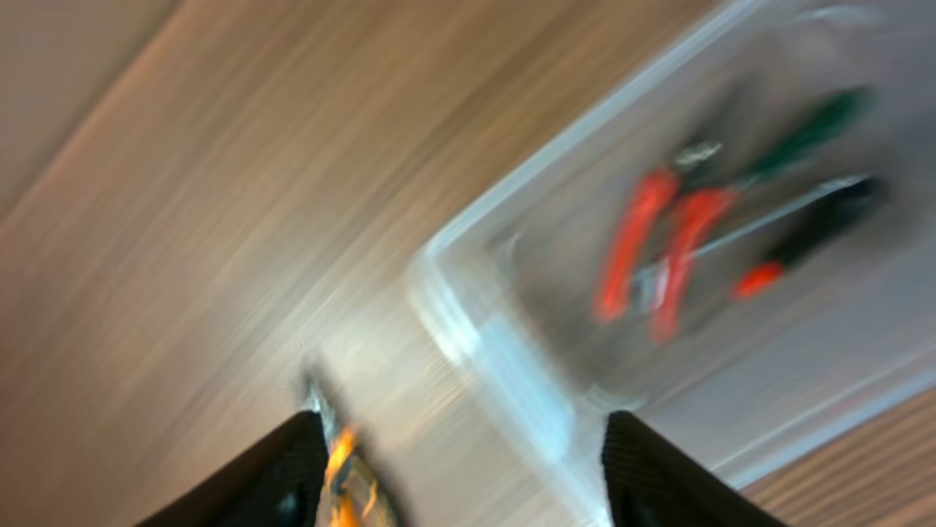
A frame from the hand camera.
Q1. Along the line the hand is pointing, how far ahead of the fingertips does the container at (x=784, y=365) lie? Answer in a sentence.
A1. Measured along the approach axis, the fingertips are short of the container at (x=784, y=365) by 7 inches.

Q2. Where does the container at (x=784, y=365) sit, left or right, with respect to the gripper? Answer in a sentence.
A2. Aligning the TCP with the container at (x=784, y=365) requires a shift to the right.

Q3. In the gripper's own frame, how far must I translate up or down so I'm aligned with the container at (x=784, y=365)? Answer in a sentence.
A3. The TCP, moving up or down in gripper coordinates to center on the container at (x=784, y=365), needs to go 5 inches down.

